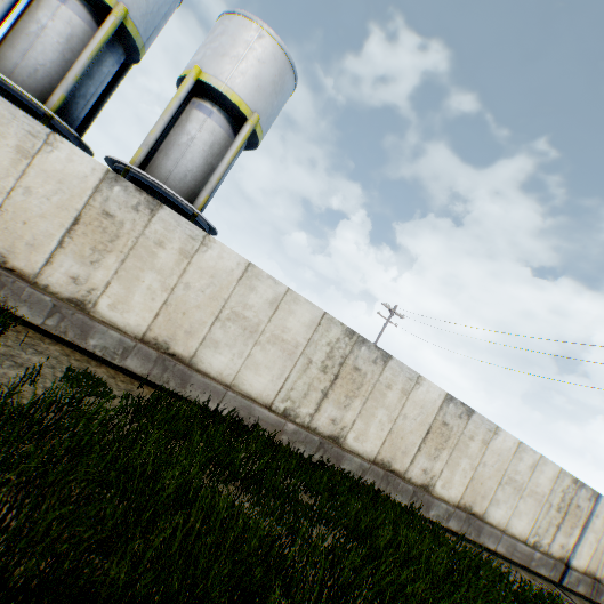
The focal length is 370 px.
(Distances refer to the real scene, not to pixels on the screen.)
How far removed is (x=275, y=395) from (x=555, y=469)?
36.3 feet

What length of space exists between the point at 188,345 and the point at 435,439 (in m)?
8.02

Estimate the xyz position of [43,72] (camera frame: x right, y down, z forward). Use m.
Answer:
(-8.94, -7.91, 12.33)

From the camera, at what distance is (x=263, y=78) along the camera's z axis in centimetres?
1456

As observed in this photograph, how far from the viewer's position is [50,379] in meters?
5.92

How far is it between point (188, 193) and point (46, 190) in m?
7.28

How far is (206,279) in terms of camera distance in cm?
867

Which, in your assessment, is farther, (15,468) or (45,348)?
(45,348)

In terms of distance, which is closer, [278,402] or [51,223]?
[51,223]

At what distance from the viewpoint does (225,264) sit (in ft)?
28.9

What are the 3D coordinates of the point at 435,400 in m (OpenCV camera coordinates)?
(4.05, 3.02, 11.31)

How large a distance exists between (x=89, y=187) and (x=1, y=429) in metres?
5.67

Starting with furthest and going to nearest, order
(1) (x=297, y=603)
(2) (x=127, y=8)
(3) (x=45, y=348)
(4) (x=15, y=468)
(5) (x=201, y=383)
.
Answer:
(2) (x=127, y=8) → (5) (x=201, y=383) → (3) (x=45, y=348) → (1) (x=297, y=603) → (4) (x=15, y=468)

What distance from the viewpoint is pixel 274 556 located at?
13.6ft

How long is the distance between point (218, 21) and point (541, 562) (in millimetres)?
24029

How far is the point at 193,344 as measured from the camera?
8.68m

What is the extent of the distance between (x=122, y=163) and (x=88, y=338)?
8.19 meters

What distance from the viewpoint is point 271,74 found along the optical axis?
1474 cm

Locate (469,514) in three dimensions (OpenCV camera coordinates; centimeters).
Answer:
(546, 697, 1213)

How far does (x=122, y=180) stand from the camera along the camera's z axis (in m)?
7.91

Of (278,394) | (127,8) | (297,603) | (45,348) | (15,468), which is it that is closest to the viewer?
(15,468)

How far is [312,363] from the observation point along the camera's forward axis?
979cm

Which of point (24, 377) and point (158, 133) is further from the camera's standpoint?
point (158, 133)
